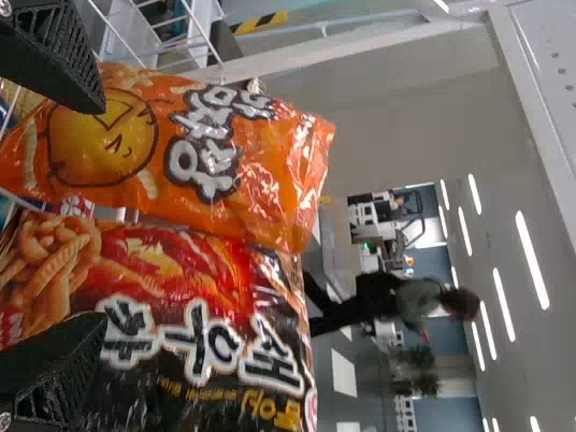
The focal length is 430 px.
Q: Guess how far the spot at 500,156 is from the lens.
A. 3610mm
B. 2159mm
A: B
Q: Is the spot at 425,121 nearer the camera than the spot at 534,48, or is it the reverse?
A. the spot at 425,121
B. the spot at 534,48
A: B
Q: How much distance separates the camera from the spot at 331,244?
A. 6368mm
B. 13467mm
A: A
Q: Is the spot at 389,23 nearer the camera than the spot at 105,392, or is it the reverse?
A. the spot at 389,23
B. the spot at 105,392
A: B
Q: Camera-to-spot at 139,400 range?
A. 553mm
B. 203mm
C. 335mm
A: B
